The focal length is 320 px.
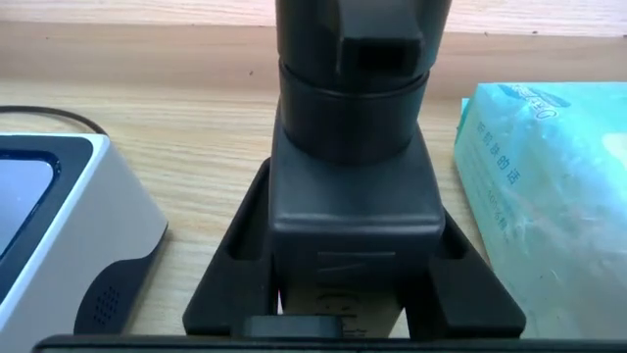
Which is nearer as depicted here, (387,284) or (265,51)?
(387,284)

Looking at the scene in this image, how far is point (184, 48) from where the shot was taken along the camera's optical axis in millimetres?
353

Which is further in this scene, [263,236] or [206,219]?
[206,219]

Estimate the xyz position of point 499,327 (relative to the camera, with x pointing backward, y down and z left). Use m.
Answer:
(-0.064, 0.030, -0.038)

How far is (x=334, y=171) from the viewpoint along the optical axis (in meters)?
0.073

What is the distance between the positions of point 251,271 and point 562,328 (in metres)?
0.118

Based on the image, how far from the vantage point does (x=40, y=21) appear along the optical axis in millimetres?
405

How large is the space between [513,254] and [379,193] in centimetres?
10.8

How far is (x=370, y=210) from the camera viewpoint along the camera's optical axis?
6.7 cm

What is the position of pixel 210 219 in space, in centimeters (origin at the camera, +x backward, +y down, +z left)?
(-18.8, 2.4, 6.0)

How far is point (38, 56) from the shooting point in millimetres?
353

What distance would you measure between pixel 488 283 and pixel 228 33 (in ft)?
1.248

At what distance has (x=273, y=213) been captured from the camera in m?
0.067

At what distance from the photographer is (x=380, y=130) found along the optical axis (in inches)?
2.68

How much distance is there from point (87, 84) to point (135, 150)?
13.5 centimetres

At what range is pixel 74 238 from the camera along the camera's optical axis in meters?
0.112

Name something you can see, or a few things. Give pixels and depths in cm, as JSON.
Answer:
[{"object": "tissue pack", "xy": [549, 186], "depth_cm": 12.3}, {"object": "bottle", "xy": [348, 167], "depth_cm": 7.4}, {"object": "scanner", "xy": [59, 235], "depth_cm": 10.6}]

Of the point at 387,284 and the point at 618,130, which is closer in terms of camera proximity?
the point at 387,284
